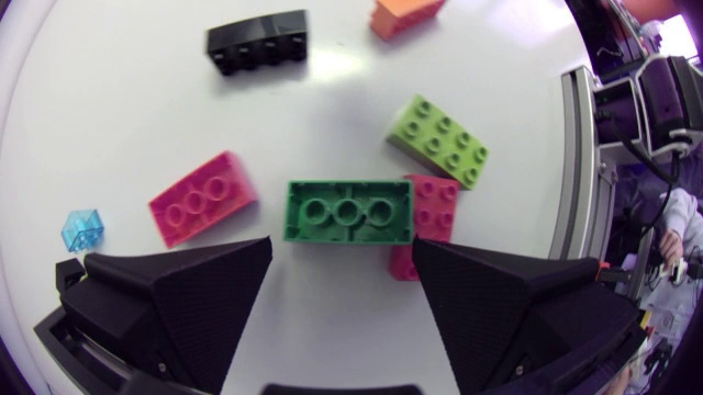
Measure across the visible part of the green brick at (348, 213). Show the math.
Actual size: about 3.0 cm
Opposite edges: (348, 181), (348, 243)
Apparent size = 243 - 181 = 62 px
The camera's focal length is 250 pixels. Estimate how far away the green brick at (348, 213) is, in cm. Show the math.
Depth = focal length * actual size / apparent size = 250 * 3.0 / 62 = 12.1 cm
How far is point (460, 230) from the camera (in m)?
0.157
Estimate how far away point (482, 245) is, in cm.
15.9
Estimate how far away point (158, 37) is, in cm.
14.5
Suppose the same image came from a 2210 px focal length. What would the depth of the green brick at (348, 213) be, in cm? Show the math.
Depth = focal length * actual size / apparent size = 2210 * 3.0 / 62 = 106.9 cm
